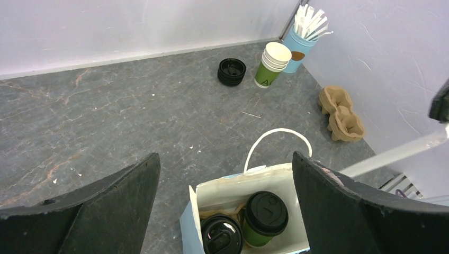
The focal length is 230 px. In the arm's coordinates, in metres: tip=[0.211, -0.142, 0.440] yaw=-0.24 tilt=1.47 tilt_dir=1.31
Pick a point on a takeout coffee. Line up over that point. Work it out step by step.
Takeout coffee: at (266, 213)
Spot straight below the gripper: (190, 215)
Gap right in the image ≈ 0.157 m
Gap up in the image ≈ 0.036 m
Image right, in the arm's axes = (cos(yaw), sin(yaw)) = (cos(-0.24), sin(-0.24)) = (0.971, -0.238)
Image up, in the arm's axes = (-sin(yaw), cos(yaw)) = (0.238, 0.971)
Move = gap right × image right + gap up × image up = 0.157 × (0.971, -0.238) + 0.036 × (0.238, 0.971) = (0.161, -0.002) m
New position = tip + move = (0.211, -0.142) + (0.161, -0.002) = (0.372, -0.144) m
Length of the move = √(0.161² + (-0.002)²) = 0.161 m
Lined up already (within 0.02 m)? 0.161 ≥ 0.02, so no
